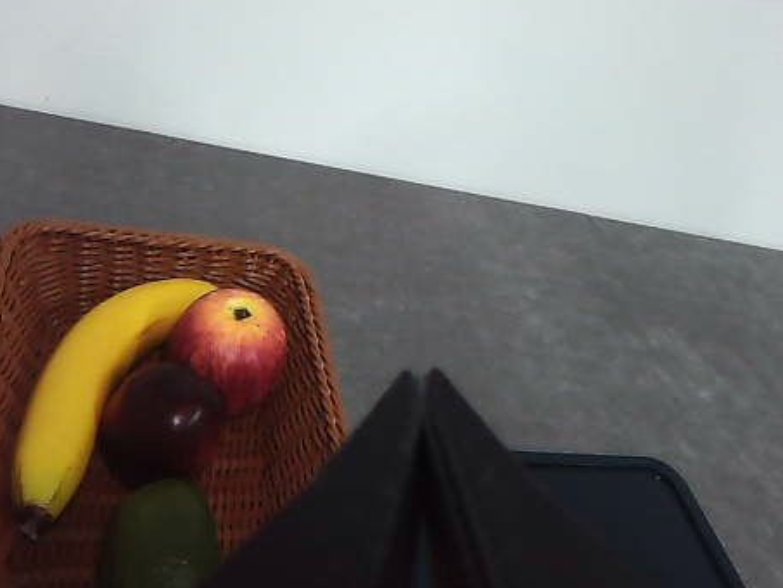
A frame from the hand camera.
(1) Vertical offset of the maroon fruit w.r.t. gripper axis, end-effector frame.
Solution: That's 176 millimeters down, gripper frame.
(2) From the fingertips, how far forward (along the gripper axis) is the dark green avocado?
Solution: About 171 millimeters.
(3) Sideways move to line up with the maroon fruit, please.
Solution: Approximately 138 millimeters left.
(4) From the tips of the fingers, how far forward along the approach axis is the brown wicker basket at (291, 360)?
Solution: Something like 333 millimeters.
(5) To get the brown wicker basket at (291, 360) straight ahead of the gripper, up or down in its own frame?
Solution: Go down.
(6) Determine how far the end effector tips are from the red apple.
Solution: Looks like 353 millimeters.
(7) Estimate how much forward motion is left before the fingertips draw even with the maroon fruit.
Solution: About 239 millimeters along the axis.
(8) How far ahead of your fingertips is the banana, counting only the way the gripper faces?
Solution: Around 260 millimeters to go.
